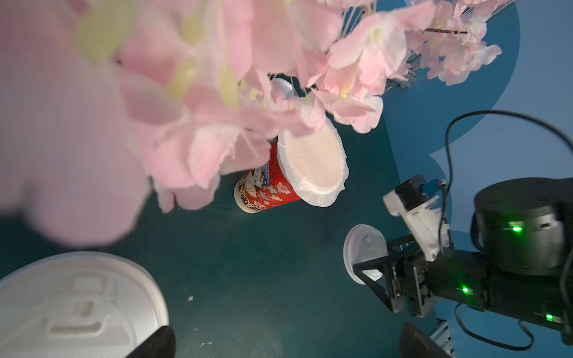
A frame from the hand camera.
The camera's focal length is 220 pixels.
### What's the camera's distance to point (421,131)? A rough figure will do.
653 mm

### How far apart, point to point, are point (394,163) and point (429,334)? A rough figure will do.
446 mm

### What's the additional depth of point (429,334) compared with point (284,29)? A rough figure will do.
496 mm

